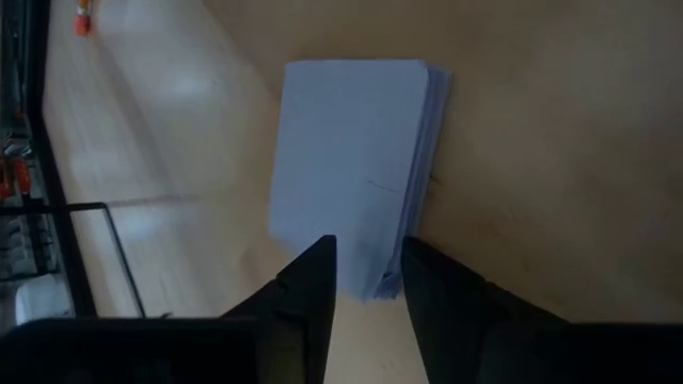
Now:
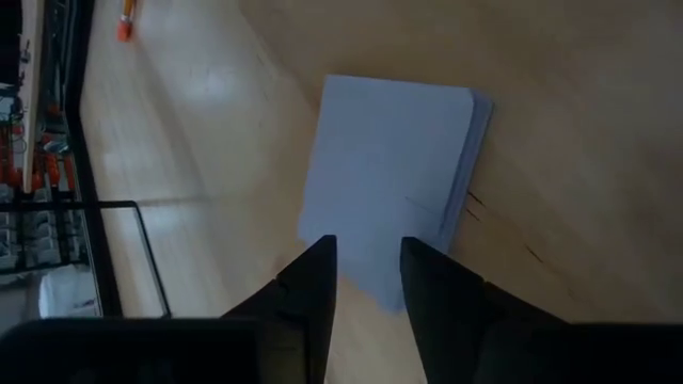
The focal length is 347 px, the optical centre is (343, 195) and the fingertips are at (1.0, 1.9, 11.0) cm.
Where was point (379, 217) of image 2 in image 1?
[341, 204]
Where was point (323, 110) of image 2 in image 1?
[285, 99]
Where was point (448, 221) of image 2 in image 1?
[411, 199]
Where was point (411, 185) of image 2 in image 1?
[373, 168]
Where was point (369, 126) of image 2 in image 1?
[329, 112]
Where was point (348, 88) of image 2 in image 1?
[308, 75]
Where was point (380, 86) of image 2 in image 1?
[339, 70]
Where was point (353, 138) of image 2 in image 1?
[314, 126]
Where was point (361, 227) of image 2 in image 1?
[329, 215]
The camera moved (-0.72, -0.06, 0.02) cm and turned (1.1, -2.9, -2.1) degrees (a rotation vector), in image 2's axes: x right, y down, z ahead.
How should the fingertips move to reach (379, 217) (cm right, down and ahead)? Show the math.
In image 1: (341, 204)
Lens distortion: small
Without the rotation = (341, 204) rotated by (-1.1, 2.9, 2.1) degrees = (358, 211)
Disparity in x = 358 - 379 = -21 px
Pixels from centre = 358 - 343 = 15 px
Depth = (focal length * move right - pixels from centre * move ahead) / disparity = (347 * (-0.72) - 15 * 0.02) / (-21) = (-249.84 - 0.3) / (-21) = -250.14 / (-21) = 11.9 cm
Right of the camera = (x - centre x) * depth / focal length = (379 - 343) * 11.9 / 347 = 1.2 cm
Down from the camera = (y - centre y) * depth / focal length = (217 - 195) * 11.9 / 347 = 0.8 cm
Offset = (right, down, depth) - fingertips = (1.2, 0.8, 11.9) - (1.0, 1.9, 11.0) = (0.2, -1.1, 0.9) cm
Would closing now pinch that exact spot? maybe
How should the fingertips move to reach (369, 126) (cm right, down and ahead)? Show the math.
In image 1: (329, 112)
Lens distortion: small
Without the rotation = (329, 112) rotated by (-1.1, 2.9, 2.1) degrees = (350, 119)
Disparity in x = 350 - 369 = -19 px
Pixels from centre = 350 - 343 = 7 px
Depth = (focal length * move right - pixels from centre * move ahead) / disparity = (347 * (-0.72) - 7 * 0.02) / (-19) = (-249.84 - 0.14) / (-19) = -249.98 / (-19) = 13.2 cm
Right of the camera = (x - centre x) * depth / focal length = (369 - 343) * 13.2 / 347 = 1.0 cm
Down from the camera = (y - centre y) * depth / focal length = (126 - 195) * 13.2 / 347 = -2.6 cm
Offset = (right, down, depth) - fingertips = (1.0, -2.6, 13.2) - (1.0, 1.9, 11.0) = (0.0, -4.5, 2.2) cm
Would closing now pinch that exact spot? no
